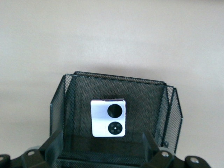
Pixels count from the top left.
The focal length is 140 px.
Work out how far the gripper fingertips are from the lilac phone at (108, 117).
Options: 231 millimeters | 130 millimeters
130 millimeters
